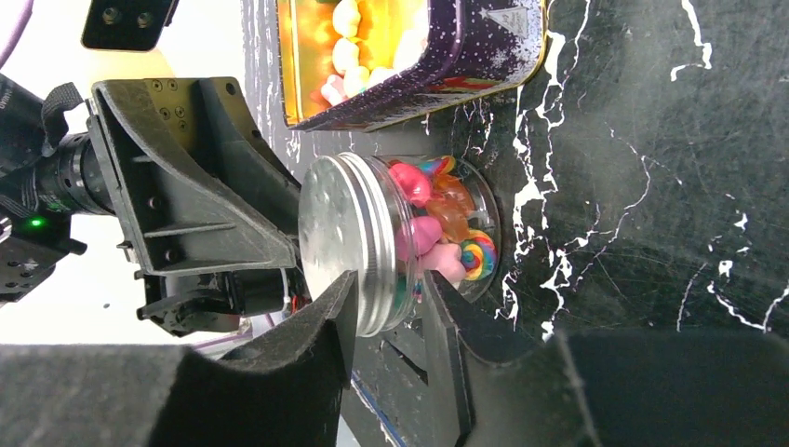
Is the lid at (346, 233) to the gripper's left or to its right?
The lid at (346, 233)? left.
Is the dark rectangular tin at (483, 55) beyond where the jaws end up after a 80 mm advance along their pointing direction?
No.
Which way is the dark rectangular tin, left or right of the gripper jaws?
Looks like right.
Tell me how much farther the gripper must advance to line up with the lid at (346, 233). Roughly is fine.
Roughly 24 mm.
